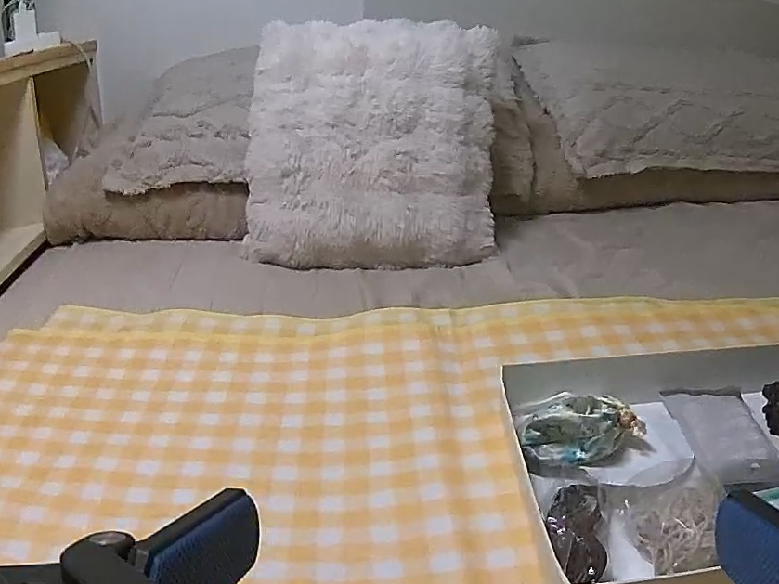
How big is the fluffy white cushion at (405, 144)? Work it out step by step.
Physical size ≈ 34.2 cm
Edges: (251, 141), (490, 147)
Apparent size = √((490 − 251)² + (147 − 141)²) = 239 px
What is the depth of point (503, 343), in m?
0.74
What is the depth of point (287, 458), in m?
0.56
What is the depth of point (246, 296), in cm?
84.0
